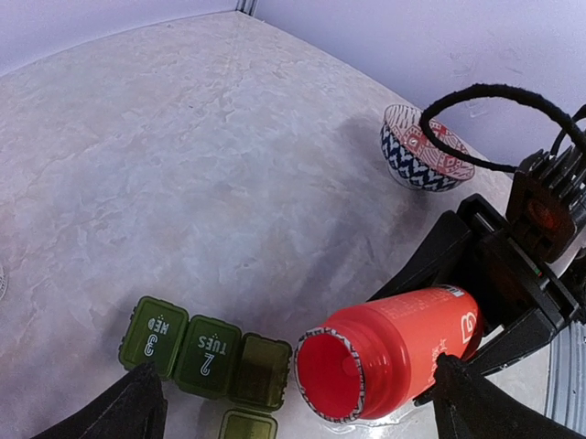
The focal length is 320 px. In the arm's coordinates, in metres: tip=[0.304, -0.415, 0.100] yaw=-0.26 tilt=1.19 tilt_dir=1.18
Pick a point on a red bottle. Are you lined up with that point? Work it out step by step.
Red bottle: at (367, 361)
Going straight down, the gripper lands at: (255, 407)
Offset right in the image ≈ 0.026 m
Offset up in the image ≈ 0.008 m
Image right, in the arm's axes = (cos(yaw), sin(yaw)) = (cos(-0.26), sin(-0.26)) = (0.966, -0.257)
Image up, in the arm's axes = (-sin(yaw), cos(yaw)) = (0.257, 0.966)
Move = offset right × image right + offset up × image up = 0.026 × (0.966, -0.257) + 0.008 × (0.257, 0.966) = (0.027, 0.001) m
Target = tip + move = (0.304, -0.415) + (0.027, 0.001) = (0.331, -0.414) m
Length of the move = √(0.027² + 0.001²) = 0.027 m
Lined up (within 0.02 m)? 0.027 ≥ 0.02, so no
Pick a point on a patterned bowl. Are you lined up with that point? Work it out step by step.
Patterned bowl: at (417, 165)
Going straight down, the gripper lands at: (255, 407)
Offset right in the image ≈ 0.132 m
Offset up in the image ≈ 0.199 m
Image right, in the arm's axes = (cos(yaw), sin(yaw)) = (cos(-0.26), sin(-0.26)) = (0.966, -0.257)
Image up, in the arm's axes = (-sin(yaw), cos(yaw)) = (0.257, 0.966)
Move = offset right × image right + offset up × image up = 0.132 × (0.966, -0.257) + 0.199 × (0.257, 0.966) = (0.179, 0.158) m
Target = tip + move = (0.304, -0.415) + (0.179, 0.158) = (0.483, -0.257) m
Length of the move = √(0.179² + 0.158²) = 0.239 m
Lined up (within 0.02 m)? 0.239 ≥ 0.02, so no
